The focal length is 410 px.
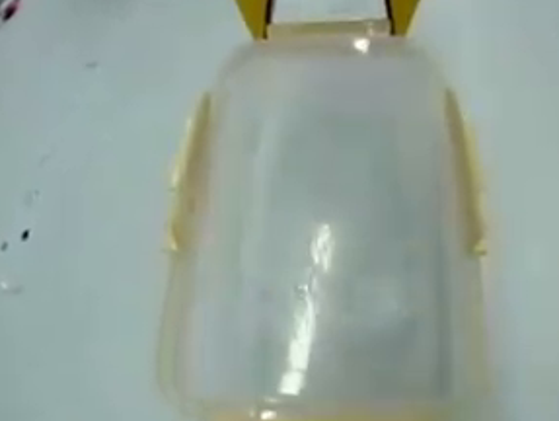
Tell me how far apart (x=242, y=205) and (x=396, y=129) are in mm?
99

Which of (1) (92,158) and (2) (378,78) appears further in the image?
(1) (92,158)

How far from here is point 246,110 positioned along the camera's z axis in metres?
0.248

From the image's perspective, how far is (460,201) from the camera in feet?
0.685

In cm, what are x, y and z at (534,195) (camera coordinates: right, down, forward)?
(15.8, -1.2, 22.3)

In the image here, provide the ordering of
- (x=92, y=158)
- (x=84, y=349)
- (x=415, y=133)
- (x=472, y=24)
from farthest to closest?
1. (x=92, y=158)
2. (x=472, y=24)
3. (x=84, y=349)
4. (x=415, y=133)

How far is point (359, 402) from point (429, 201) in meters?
0.110

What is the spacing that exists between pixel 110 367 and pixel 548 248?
11.60 inches

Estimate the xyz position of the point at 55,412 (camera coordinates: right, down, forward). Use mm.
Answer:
(-174, 146, 252)

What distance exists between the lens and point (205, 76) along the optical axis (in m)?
0.353

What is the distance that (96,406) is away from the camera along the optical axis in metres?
0.245

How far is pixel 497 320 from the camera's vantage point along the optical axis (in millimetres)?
199

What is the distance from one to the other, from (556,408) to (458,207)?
0.126 m

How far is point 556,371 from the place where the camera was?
6.92 inches

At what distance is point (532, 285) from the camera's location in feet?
0.659

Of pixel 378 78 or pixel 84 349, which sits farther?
pixel 84 349

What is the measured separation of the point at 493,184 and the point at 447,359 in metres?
0.119

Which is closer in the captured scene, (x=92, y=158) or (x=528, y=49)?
(x=528, y=49)

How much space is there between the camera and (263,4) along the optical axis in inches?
7.80

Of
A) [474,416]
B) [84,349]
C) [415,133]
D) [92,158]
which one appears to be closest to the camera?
[474,416]

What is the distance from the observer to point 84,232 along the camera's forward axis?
0.315m

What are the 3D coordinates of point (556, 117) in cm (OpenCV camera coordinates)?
(19.3, -7.0, 24.1)
